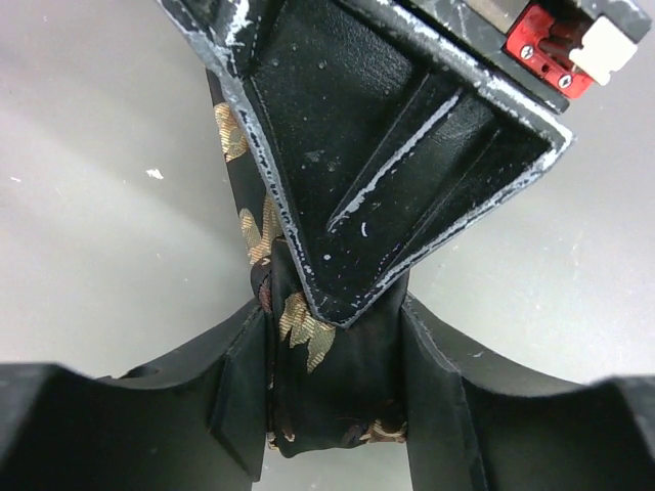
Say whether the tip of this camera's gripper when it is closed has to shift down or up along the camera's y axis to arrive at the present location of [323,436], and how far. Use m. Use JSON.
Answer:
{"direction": "down", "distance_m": 0.040}

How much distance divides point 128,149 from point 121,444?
0.14 m

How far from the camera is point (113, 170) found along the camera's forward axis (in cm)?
16.1

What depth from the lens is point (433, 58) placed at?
2.65 inches

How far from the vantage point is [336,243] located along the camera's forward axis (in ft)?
0.33

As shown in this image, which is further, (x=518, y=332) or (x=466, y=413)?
(x=518, y=332)

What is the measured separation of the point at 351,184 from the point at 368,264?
0.078ft

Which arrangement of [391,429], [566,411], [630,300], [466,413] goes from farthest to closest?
[630,300]
[391,429]
[466,413]
[566,411]

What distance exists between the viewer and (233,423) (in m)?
0.09

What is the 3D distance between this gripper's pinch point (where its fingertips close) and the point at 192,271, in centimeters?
5.7

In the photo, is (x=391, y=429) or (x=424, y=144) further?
(x=391, y=429)

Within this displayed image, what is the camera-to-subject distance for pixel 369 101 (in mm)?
80

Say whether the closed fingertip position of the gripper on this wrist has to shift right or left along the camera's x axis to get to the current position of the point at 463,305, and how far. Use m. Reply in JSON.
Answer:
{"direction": "right", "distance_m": 0.048}

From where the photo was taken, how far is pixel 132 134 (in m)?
0.16

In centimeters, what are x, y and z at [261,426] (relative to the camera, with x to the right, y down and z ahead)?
(-2.0, 5.2, 11.4)

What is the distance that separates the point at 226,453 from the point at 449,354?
0.165 ft

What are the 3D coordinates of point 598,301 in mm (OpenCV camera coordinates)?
(100, 21, 149)

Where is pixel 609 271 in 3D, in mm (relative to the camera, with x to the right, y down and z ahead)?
(105, 10, 149)

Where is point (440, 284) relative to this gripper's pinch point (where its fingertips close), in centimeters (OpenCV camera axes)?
(4.0, -0.4, 0.3)

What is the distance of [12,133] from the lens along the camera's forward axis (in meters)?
0.16

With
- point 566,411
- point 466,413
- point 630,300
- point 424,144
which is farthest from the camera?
point 630,300

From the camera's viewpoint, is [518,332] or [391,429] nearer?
[391,429]

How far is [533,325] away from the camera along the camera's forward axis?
5.89 inches

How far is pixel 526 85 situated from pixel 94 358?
0.562ft

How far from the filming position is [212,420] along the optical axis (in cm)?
7.1

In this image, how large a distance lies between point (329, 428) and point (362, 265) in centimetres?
5.4
